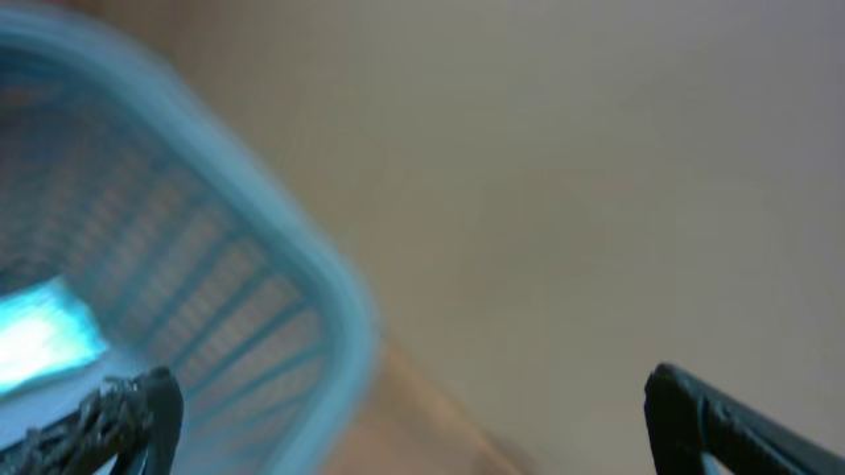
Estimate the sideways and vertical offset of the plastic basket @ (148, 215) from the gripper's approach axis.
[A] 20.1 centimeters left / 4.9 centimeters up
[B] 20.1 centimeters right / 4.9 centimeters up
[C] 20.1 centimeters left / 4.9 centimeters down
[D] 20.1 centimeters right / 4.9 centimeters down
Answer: [C] 20.1 centimeters left / 4.9 centimeters down
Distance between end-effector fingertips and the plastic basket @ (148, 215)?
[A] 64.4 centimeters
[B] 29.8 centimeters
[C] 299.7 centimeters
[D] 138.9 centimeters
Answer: [B] 29.8 centimeters
